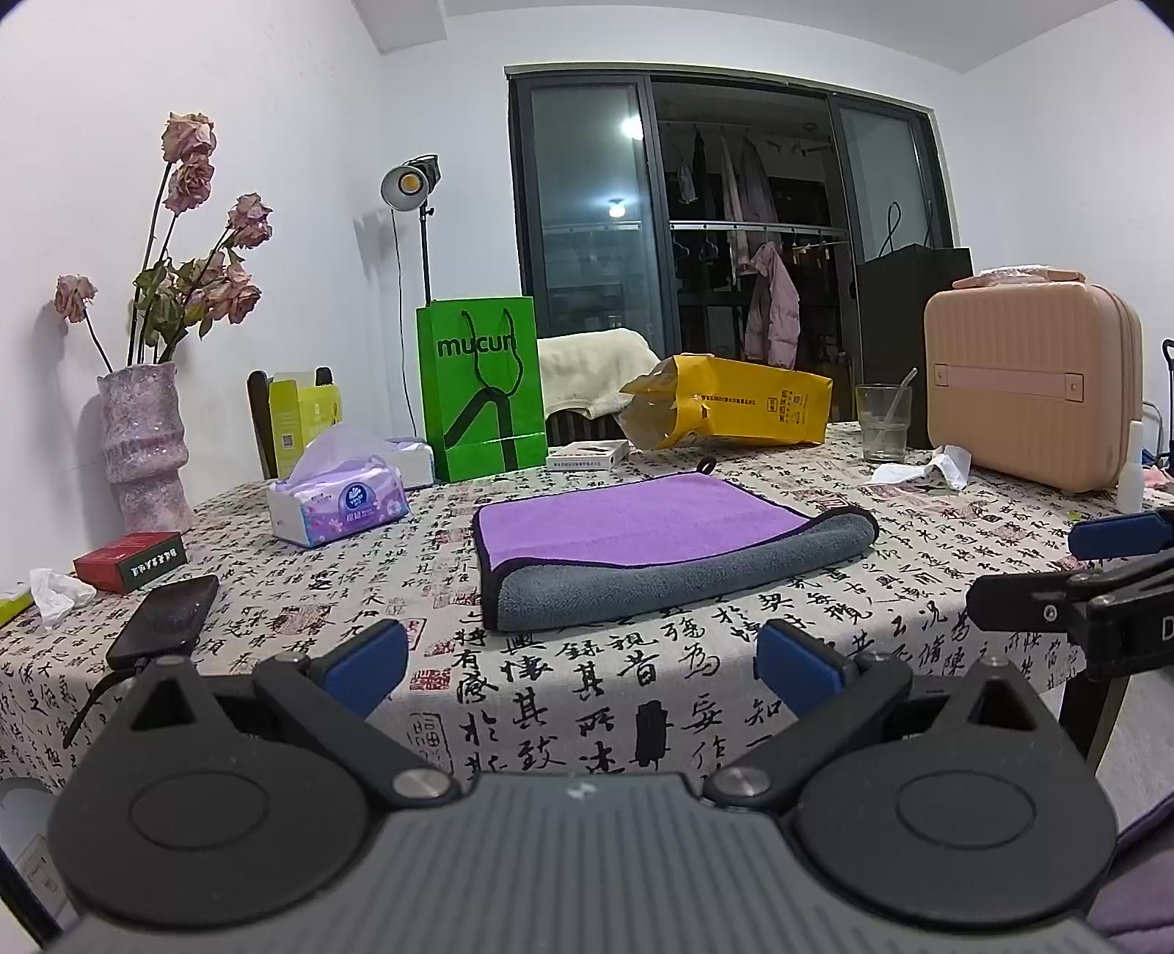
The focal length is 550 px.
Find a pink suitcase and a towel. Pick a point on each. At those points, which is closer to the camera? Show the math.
Pink suitcase: pixel (1033, 382), depth ≈ 45.0 cm
Towel: pixel (585, 369), depth ≈ 171.0 cm
Comparison: 45.0 < 171.0
Closer to the camera: pink suitcase
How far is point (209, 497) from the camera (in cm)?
85.0
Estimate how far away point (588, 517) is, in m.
0.535
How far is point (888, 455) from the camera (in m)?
0.669
